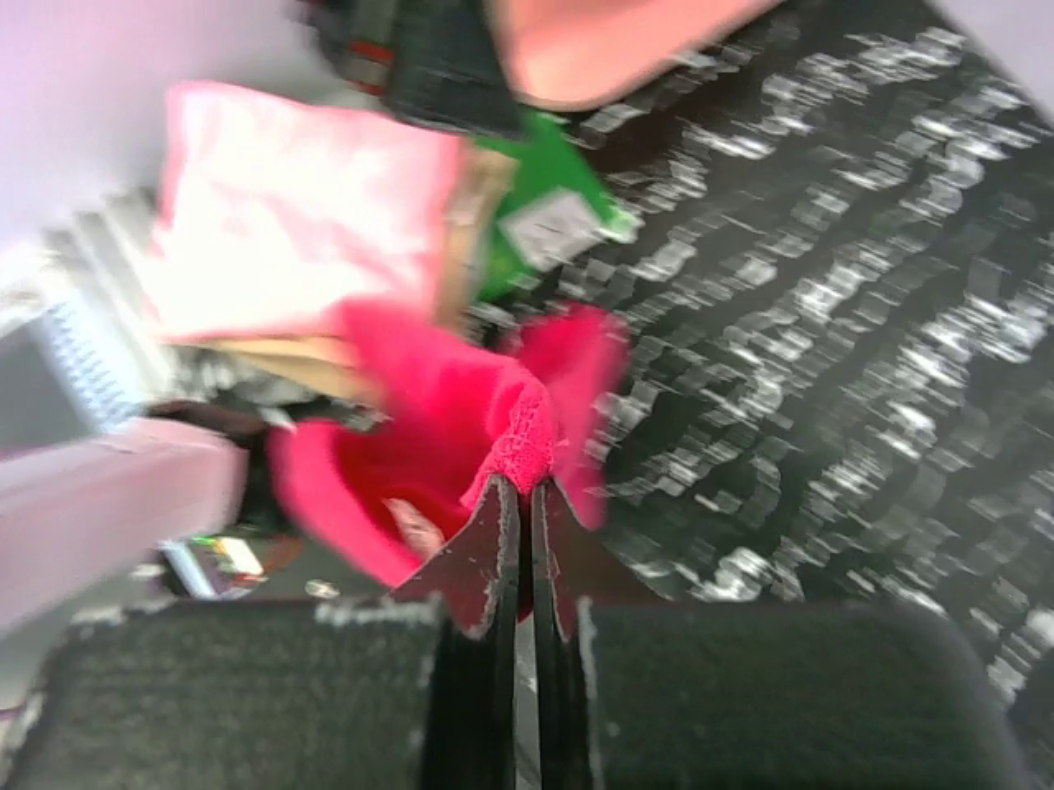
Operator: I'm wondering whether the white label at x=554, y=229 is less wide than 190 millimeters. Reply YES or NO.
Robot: YES.
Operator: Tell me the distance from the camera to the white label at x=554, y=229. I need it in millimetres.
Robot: 560 millimeters.
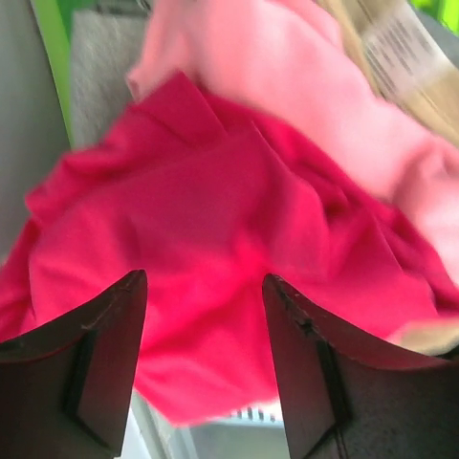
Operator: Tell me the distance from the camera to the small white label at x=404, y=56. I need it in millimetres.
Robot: 146 millimeters.
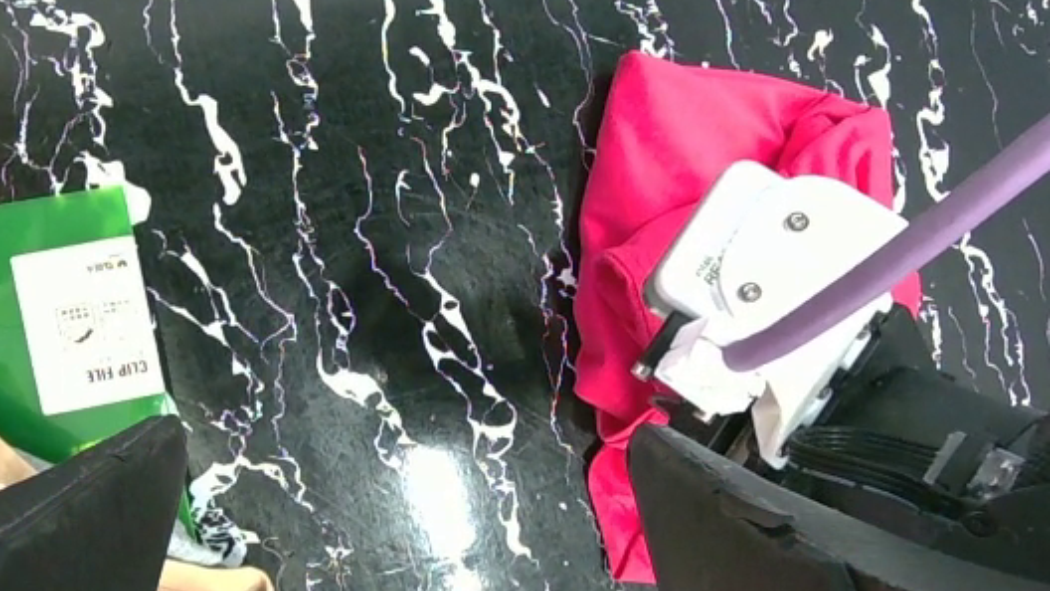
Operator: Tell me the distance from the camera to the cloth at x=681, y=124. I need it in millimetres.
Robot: 396 millimeters.
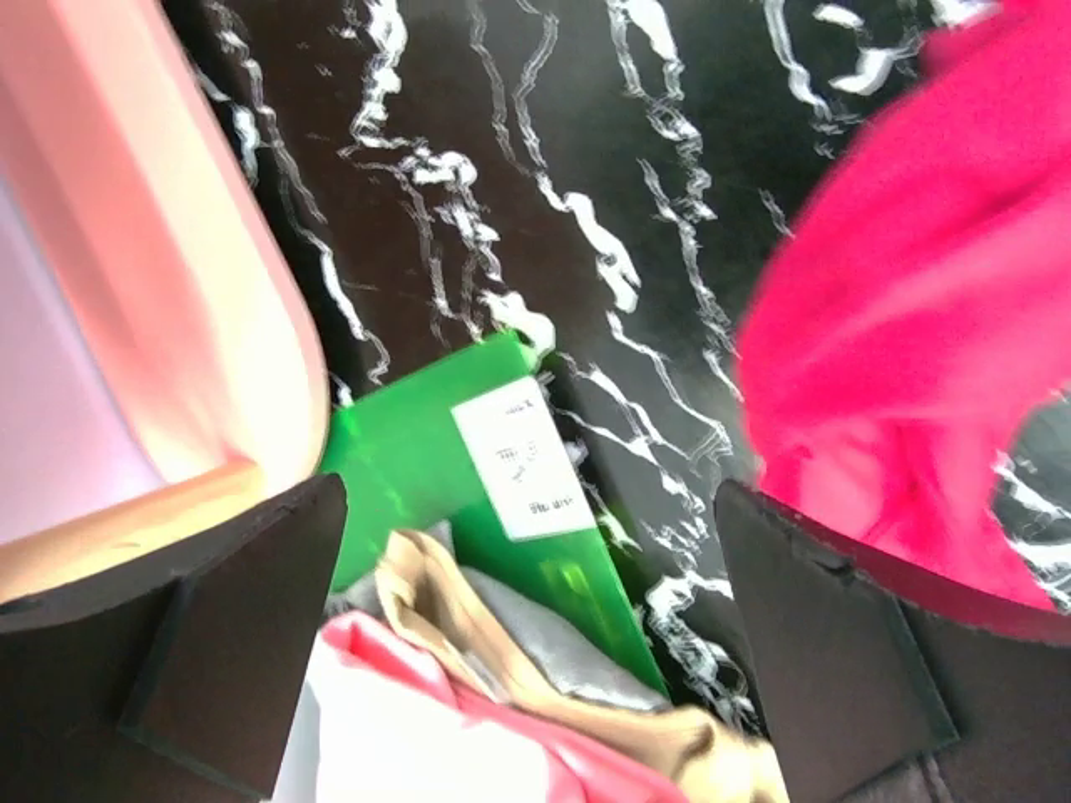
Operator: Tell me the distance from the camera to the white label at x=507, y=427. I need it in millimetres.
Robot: 299 millimeters.
